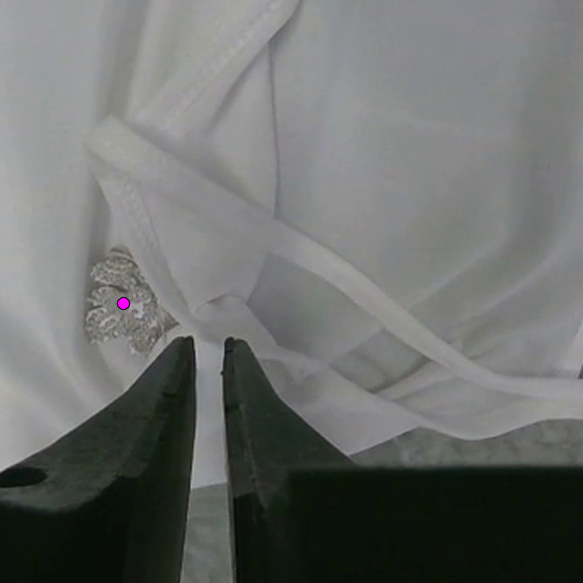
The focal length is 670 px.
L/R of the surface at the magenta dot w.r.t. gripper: left
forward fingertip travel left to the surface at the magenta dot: 2.9 cm
